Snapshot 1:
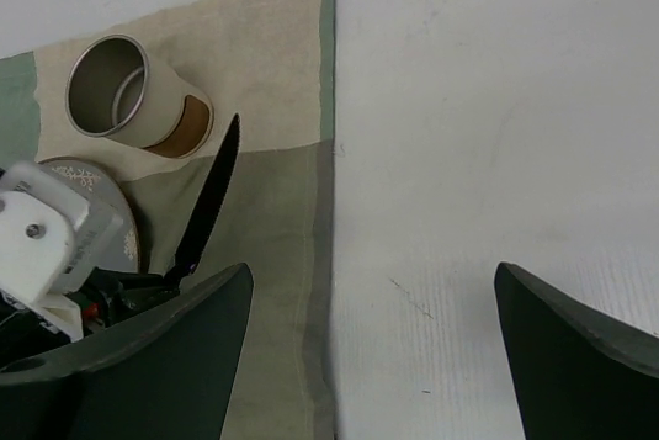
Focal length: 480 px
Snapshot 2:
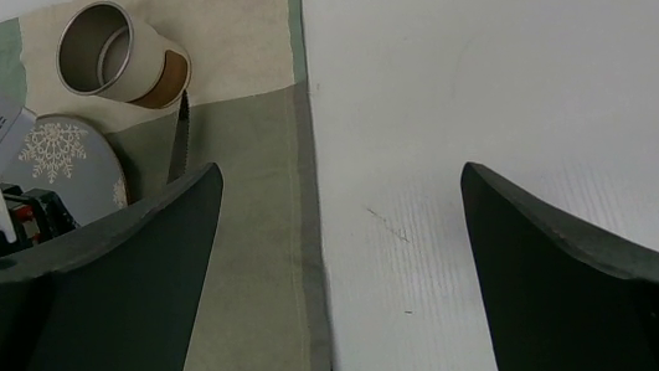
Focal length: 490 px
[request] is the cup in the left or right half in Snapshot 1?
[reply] left
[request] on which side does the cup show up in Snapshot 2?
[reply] left
